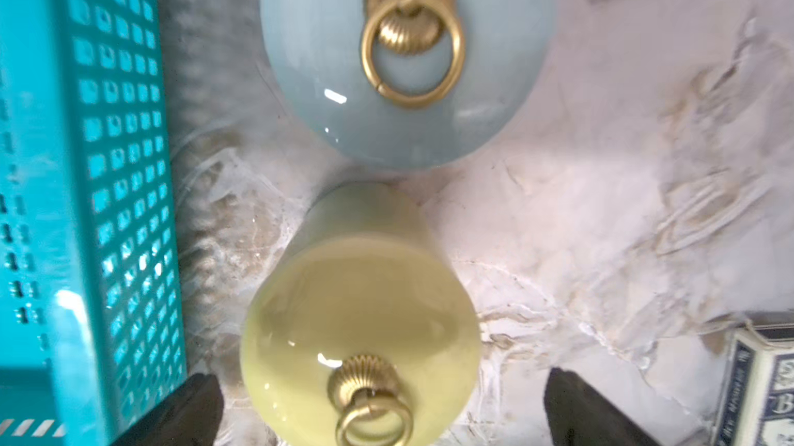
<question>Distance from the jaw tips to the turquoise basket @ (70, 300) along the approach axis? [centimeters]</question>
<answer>Counting only the direction the gripper points, the turquoise basket @ (70, 300) is ahead of the jaw tips by 1.5cm.</answer>
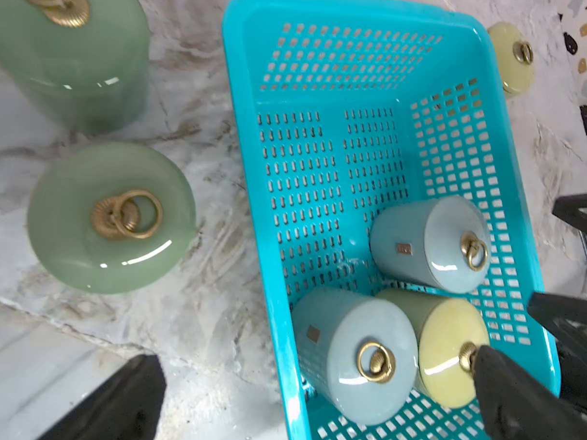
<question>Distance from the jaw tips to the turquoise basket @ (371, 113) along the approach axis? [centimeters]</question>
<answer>Counting only the direction the gripper points, the turquoise basket @ (371, 113) is ahead of the jaw tips by 30.0cm.</answer>
